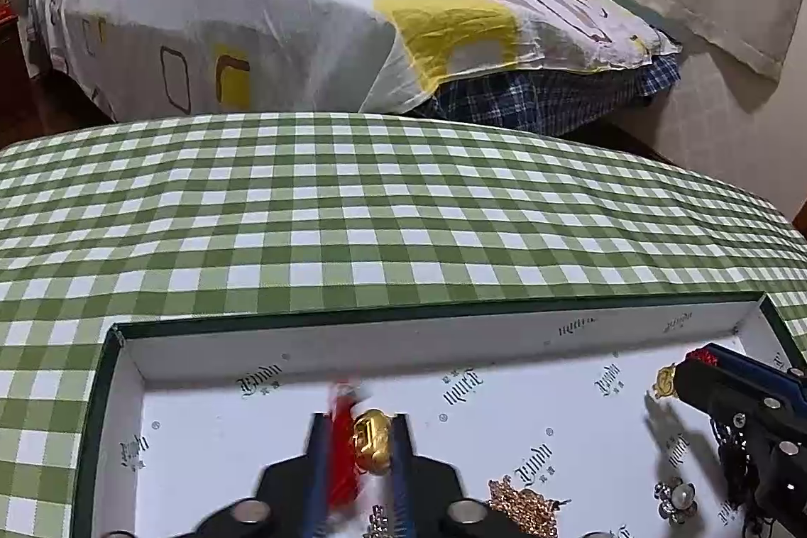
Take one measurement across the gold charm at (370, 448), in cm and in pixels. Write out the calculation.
True size ≈ 2.2 cm
Edges: (370, 474), (372, 409)
Size in the image = √((372 − 370)² + (474 − 409)²) = 65 px
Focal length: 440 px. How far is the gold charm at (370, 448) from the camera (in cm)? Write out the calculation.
Depth = focal length × true size / size in the image = 440 × 2.2 / 65 = 14.9 cm
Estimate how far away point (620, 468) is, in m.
0.148
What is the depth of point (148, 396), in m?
0.152
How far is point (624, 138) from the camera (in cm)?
136.5
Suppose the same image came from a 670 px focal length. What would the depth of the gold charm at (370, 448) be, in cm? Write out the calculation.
Depth = focal length × true size / size in the image = 670 × 2.2 / 65 = 22.7 cm
